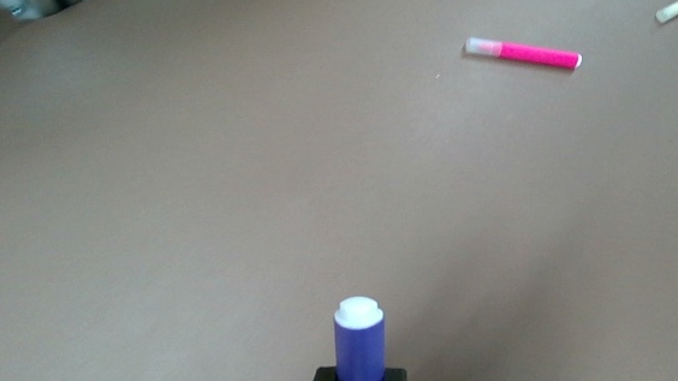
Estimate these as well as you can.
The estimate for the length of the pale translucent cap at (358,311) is 0.6 in.
